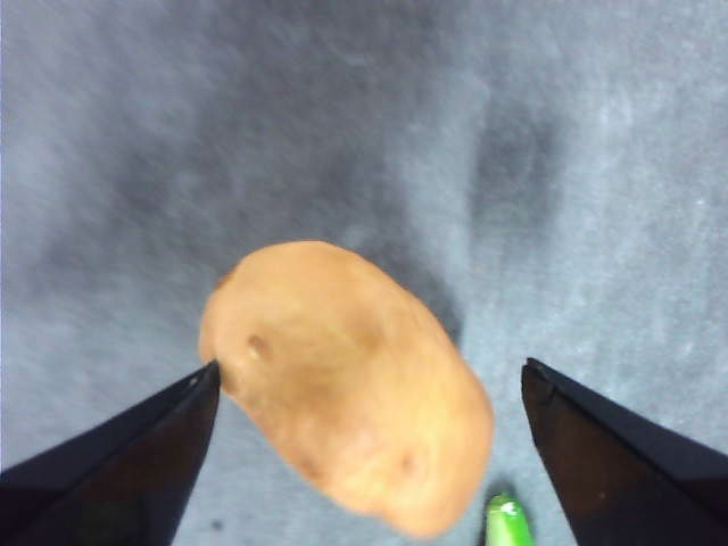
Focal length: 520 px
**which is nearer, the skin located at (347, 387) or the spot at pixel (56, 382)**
the skin located at (347, 387)

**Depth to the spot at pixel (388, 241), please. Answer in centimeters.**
18 centimeters

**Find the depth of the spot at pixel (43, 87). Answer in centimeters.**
15 centimeters

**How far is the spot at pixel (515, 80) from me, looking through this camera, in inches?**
7 inches

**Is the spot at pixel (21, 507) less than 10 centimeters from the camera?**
yes

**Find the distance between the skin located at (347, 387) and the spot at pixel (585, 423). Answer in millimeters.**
53 millimeters

